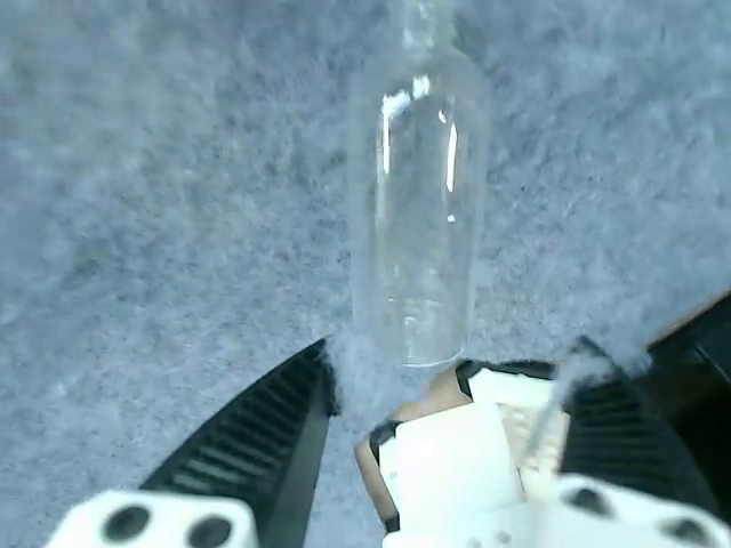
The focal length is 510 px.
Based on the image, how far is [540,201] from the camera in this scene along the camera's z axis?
18.3 cm

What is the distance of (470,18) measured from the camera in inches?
6.19

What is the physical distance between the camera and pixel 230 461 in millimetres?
91

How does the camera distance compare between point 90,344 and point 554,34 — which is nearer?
point 554,34

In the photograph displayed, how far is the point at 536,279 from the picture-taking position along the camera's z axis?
197mm

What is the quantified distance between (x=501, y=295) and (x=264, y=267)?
0.093 metres

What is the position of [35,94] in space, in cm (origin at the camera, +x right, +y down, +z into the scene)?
(-10.9, -5.9, 17.1)

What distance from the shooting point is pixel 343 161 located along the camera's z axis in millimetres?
178

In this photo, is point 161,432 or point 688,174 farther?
point 161,432

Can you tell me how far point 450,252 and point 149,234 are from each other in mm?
113

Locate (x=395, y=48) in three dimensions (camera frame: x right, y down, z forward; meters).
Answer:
(0.009, -0.070, 0.161)

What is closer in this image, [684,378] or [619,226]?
[619,226]

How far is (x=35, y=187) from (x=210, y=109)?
2.87 inches

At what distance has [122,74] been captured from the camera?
0.168 m

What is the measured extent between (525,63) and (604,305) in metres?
0.097

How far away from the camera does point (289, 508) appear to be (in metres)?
0.090

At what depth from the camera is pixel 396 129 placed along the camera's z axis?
0.567 ft
